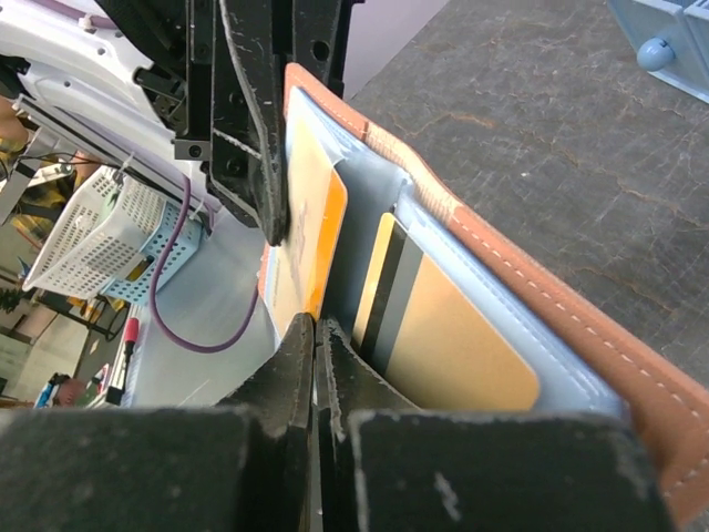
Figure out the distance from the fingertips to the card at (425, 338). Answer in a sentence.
It measures 0.049m.
